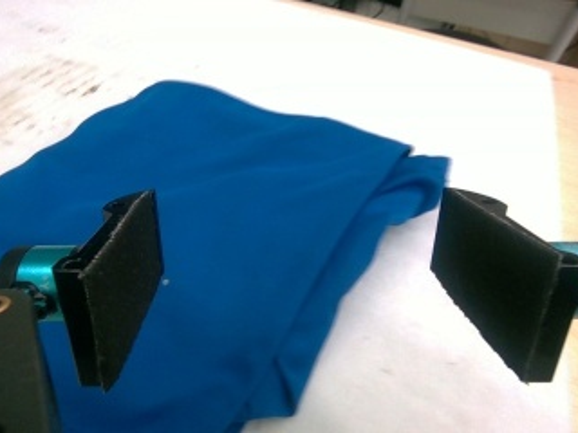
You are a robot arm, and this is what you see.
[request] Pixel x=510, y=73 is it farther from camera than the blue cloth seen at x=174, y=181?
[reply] Yes.
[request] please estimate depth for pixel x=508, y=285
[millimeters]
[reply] Roughly 83 mm from the viewpoint.
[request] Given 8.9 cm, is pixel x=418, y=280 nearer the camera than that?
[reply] No.
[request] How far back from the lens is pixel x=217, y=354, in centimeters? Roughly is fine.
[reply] It's about 14 cm away.
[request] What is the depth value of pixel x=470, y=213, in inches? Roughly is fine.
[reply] About 4 in.
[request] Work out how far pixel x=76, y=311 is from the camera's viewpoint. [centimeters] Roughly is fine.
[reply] The depth is 7 cm.
